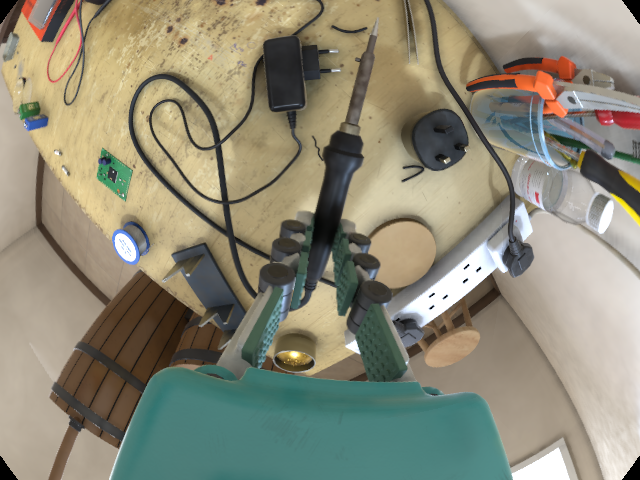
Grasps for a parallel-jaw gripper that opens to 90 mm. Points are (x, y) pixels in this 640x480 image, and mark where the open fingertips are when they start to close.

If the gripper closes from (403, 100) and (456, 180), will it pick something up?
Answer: Yes

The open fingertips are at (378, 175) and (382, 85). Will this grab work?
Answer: No

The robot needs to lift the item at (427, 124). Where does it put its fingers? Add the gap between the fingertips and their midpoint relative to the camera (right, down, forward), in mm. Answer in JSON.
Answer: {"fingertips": [[431, 180], [440, 96]], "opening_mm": 78, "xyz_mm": [102, -88, 172]}

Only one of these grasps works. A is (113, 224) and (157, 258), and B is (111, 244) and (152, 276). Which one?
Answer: A

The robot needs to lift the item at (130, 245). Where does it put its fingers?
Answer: [[120, 218], [148, 261]]

